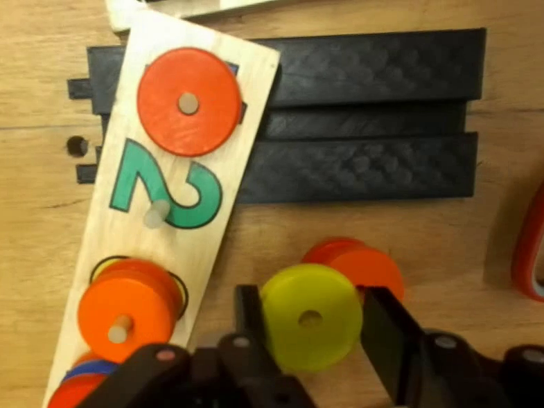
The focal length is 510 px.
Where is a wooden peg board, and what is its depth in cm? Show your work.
Position in the image: (181, 248)
Endpoints: (87, 222), (213, 261)
Size in pixels = √((213 - 87)² + (261 - 222)²) = 132 px
Real size ≈ 5.2 cm
Depth = focal length · real size / size in pixels = 510 · 5.2 / 132 = 20.1 cm
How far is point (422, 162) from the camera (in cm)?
20.1
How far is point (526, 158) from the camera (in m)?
0.214
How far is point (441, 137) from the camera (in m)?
0.199
